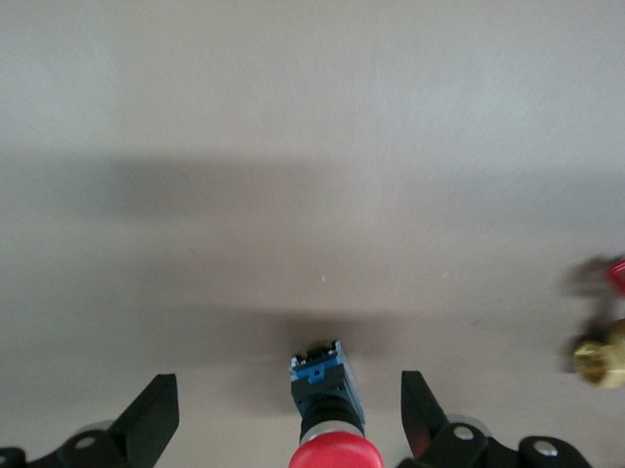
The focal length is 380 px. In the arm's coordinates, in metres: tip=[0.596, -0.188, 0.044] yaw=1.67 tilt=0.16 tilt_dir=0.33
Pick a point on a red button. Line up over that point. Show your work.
Red button: pixel (333, 448)
Going straight down, the gripper lands at: (294, 324)
Error right in the image ≈ 0.016 m
Error up in the image ≈ -0.019 m
Image right, in the arm's axes = (cos(yaw), sin(yaw)) = (cos(1.67), sin(1.67)) = (-0.099, 0.995)
Image up, in the arm's axes = (-sin(yaw), cos(yaw)) = (-0.995, -0.099)
Move = error right × image right + error up × image up = 0.016 × (-0.099, 0.995) + (-0.019) × (-0.995, -0.099) = (0.017, 0.018) m
Goal = tip + move = (0.596, -0.188) + (0.017, 0.018) = (0.613, -0.170) m
Length of the move = √(0.017² + 0.018²) = 0.025 m
Lined up before the move (within 0.02 m)? 0.025 ≥ 0.02, so no
